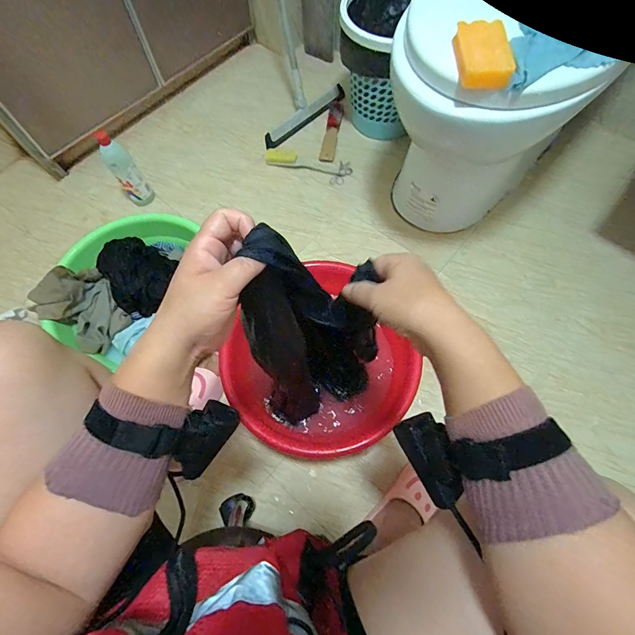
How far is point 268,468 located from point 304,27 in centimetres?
126.1

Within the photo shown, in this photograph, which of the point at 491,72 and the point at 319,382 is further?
the point at 319,382

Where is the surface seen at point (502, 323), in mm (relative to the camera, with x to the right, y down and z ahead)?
(420, 13, 794)

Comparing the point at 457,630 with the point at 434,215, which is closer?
the point at 457,630

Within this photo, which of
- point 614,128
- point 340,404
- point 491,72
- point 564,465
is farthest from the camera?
point 614,128

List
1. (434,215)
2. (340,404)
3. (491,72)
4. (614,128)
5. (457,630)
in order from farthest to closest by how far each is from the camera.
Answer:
(614,128)
(434,215)
(340,404)
(491,72)
(457,630)

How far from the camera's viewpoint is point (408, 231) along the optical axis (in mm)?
861

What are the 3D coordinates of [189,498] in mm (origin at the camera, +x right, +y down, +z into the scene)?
(-250, 353, 684)

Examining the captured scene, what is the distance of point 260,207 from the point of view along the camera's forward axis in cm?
91.6

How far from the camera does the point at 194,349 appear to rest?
301 millimetres

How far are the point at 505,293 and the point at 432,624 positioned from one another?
2.331 feet

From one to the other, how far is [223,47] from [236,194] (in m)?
0.565

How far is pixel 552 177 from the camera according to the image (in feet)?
3.036

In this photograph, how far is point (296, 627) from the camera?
0.266m

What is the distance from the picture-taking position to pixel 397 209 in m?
0.894

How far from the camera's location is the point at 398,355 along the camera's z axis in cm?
70.7

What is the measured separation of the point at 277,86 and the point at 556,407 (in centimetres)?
120.7

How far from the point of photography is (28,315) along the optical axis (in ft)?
2.347

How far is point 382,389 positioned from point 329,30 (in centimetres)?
106.6

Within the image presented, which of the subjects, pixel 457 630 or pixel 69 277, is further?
pixel 69 277

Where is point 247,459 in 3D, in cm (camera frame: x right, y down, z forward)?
(-14.2, 28.9, 71.2)

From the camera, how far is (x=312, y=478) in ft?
2.238

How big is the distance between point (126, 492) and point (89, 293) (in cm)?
60.0
